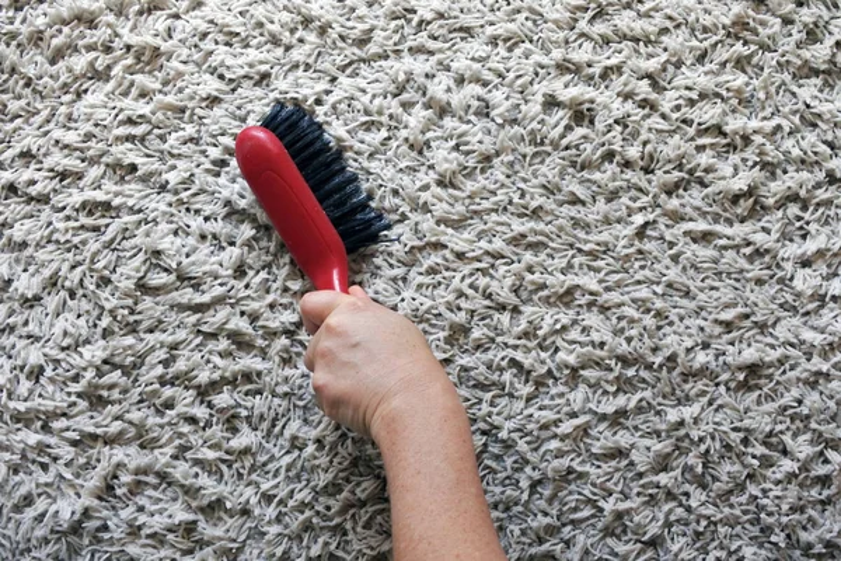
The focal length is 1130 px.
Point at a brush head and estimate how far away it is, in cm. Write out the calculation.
Location: (327, 177)
Endpoints: (276, 104), (374, 243)
Apparent size = √((374 - 276)² + (243 - 104)²) = 170 px
Actual size ≈ 13.2 cm
Distance = focal length × actual size / apparent size = 1130 × 13.2 / 170 = 87.7 cm
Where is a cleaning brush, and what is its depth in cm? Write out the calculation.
Location: (309, 194)
Endpoints: (265, 117), (346, 291)
Apparent size = √((346 - 265)² + (291 - 117)²) = 192 px
Actual size ≈ 14.5 cm
Distance = focal length × actual size / apparent size = 1130 × 14.5 / 192 = 85.3 cm
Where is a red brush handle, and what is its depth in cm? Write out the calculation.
Location: (293, 208)
Endpoints: (245, 129), (344, 292)
Apparent size = √((344 - 245)² + (292 - 129)²) = 191 px
Actual size ≈ 14.3 cm
Distance = focal length × actual size / apparent size = 1130 × 14.3 / 191 = 84.6 cm
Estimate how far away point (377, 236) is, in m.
0.881
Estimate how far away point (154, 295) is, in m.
0.885
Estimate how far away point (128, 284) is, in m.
0.878
